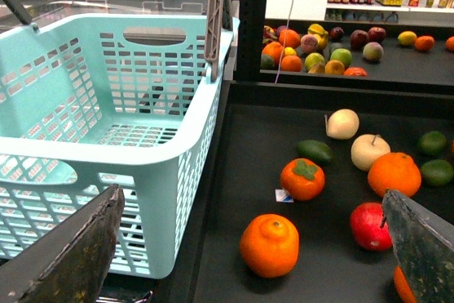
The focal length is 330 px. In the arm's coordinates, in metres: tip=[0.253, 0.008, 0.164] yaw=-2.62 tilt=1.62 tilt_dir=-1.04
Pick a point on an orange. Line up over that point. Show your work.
Orange: at (271, 244)
Going straight down, the gripper lands: below the picture
Offset right in the picture ~ 0.069 m
Offset up in the picture ~ 0.266 m
Picture right, in the arm's axes = (cos(yaw), sin(yaw)) = (cos(-2.62), sin(-2.62)) = (-0.867, -0.498)
Picture up, in the arm's axes = (-sin(yaw), cos(yaw)) = (0.498, -0.867)
Move = offset right * picture right + offset up * picture up = 0.069 * (-0.867, -0.498) + 0.266 * (0.498, -0.867) = (0.073, -0.265) m
New position = tip + move = (0.253, 0.008) + (0.073, -0.265) = (0.326, -0.257) m
Distance to move = sqrt(0.073**2 + (-0.265)**2) = 0.275 m
Already lined up (within 0.02 m)? 0.275 >= 0.02, so no
